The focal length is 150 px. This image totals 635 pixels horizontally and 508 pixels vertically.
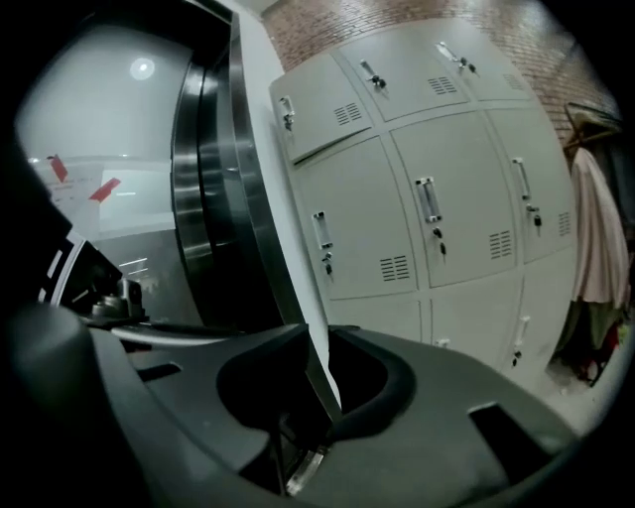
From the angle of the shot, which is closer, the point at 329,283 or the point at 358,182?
the point at 358,182

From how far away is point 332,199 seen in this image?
1.306ft

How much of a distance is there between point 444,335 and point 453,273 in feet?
0.698

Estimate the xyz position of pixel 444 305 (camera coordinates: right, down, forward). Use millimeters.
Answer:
(362, 150, 341)

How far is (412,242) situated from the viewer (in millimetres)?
346

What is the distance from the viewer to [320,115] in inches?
13.29

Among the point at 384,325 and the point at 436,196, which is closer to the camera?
the point at 436,196

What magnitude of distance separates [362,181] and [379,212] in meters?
0.093

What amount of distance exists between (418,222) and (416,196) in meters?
0.064

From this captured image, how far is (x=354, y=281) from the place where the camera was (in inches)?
16.91

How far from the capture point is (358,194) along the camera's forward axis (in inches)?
14.53

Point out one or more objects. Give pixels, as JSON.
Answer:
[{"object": "dark steel column", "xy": [203, 197]}]

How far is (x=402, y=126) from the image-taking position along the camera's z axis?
0.915 feet

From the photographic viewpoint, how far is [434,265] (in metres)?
0.336

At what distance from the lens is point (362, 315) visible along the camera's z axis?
445mm

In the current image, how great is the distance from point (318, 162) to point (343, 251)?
26.4 centimetres

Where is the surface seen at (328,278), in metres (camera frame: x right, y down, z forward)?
(0.032, 0.079, 0.460)
